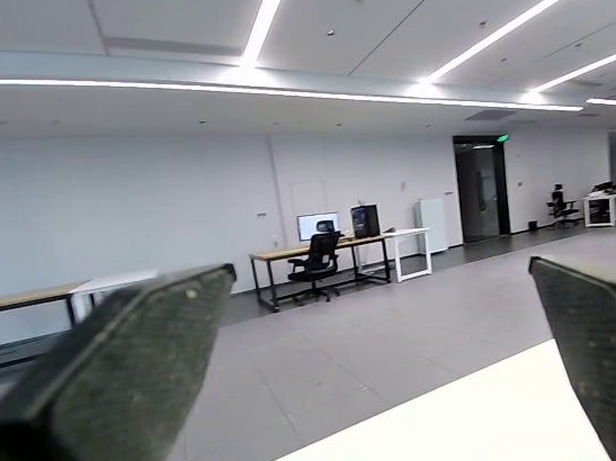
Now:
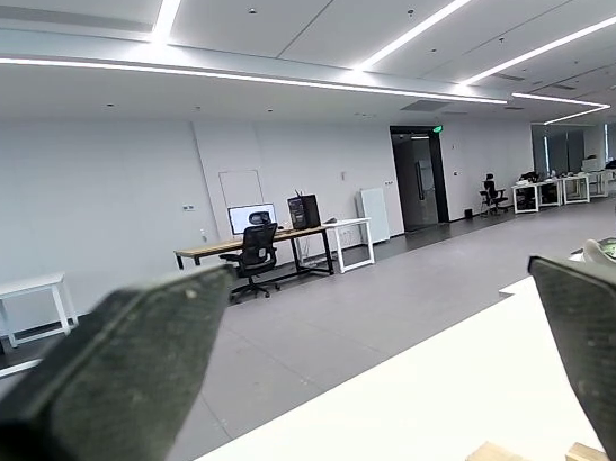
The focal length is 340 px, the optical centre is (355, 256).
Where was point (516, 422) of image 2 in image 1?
hidden
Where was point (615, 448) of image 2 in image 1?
on the gripper
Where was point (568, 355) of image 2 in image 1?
on the gripper
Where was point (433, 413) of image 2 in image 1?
[522, 426]
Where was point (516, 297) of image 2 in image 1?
hidden
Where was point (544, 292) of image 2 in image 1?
on the gripper
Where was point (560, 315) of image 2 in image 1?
on the gripper
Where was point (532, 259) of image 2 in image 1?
on the gripper
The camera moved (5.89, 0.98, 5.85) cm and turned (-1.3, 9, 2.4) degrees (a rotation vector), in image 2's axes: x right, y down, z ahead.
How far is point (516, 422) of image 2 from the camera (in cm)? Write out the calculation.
In image 1: hidden, so can't triangulate
Estimated depth ≈ 39.2 cm
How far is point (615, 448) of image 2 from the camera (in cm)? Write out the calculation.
In image 1: it moves with the camera, so can't triangulate
Estimated depth ≈ 6.3 cm
